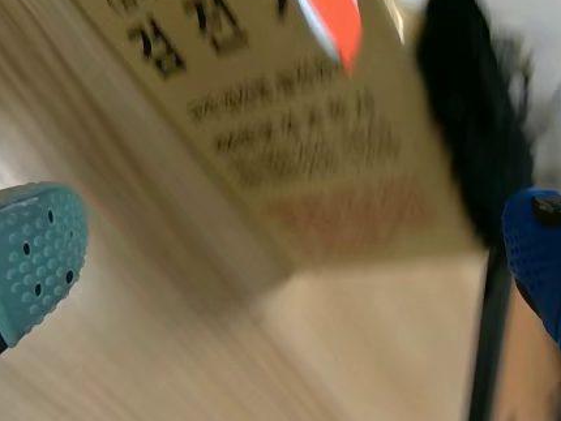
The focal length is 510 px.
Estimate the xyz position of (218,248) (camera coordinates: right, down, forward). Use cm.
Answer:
(-2.6, 1.6, 22.2)

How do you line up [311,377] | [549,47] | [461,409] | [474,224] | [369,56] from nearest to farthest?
[369,56] < [474,224] < [311,377] < [461,409] < [549,47]

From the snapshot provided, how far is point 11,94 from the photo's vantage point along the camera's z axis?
0.543 ft

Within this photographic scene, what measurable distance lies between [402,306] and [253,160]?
19.9 centimetres

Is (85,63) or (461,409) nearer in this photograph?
(85,63)

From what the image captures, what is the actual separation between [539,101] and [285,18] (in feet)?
8.257

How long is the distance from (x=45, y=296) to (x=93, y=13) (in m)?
0.117

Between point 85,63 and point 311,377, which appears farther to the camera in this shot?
point 311,377

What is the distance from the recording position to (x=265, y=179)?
8.21 inches

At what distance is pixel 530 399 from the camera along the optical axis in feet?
1.918

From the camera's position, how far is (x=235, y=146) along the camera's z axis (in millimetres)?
201

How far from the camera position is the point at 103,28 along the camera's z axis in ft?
0.599

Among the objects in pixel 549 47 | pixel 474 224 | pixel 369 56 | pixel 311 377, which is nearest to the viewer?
pixel 369 56

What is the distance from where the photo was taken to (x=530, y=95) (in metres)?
2.295

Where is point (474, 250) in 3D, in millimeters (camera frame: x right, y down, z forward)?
(73, 15, 186)

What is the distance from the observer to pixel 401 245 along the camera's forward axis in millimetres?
203

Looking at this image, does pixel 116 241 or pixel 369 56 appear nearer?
pixel 369 56

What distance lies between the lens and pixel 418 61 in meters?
0.149

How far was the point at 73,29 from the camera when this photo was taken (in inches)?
7.19

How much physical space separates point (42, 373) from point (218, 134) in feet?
0.323

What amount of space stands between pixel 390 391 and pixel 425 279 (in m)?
0.102

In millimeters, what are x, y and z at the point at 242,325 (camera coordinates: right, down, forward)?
(-16, 50, 229)

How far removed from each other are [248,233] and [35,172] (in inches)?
3.71
